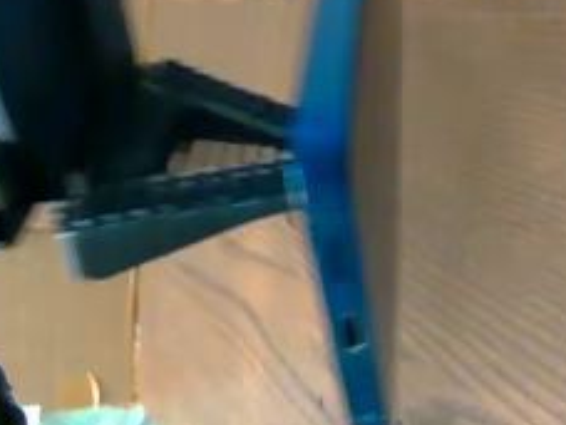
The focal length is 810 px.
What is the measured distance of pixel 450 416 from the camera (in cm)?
37.9

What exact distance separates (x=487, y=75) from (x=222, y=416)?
43.5cm

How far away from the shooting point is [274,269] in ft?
1.887

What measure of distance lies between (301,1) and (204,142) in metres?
0.323

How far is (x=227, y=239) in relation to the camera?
67.0cm

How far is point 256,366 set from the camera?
1.996 ft

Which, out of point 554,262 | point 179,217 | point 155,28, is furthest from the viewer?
point 155,28

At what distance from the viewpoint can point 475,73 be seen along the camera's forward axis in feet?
1.151

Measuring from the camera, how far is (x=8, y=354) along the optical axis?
92.1cm

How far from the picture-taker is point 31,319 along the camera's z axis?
0.919 m

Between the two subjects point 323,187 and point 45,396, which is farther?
point 45,396

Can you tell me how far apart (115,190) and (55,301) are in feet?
2.454

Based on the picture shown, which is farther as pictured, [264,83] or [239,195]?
[264,83]

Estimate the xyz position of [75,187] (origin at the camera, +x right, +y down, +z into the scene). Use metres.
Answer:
(-0.051, -0.007, 0.210)

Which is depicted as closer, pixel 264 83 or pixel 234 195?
pixel 234 195

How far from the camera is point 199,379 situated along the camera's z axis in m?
0.739

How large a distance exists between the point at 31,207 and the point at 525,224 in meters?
0.196

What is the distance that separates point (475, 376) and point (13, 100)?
0.253 metres

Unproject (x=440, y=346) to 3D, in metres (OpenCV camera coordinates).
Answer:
(0.076, 0.064, 0.386)

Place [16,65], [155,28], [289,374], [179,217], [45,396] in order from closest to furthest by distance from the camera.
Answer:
[16,65], [179,217], [289,374], [155,28], [45,396]

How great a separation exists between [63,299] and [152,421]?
16.3cm

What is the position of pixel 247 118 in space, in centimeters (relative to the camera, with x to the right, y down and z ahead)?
(-0.9, -2.6, 22.2)

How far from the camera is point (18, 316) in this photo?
36.00 inches
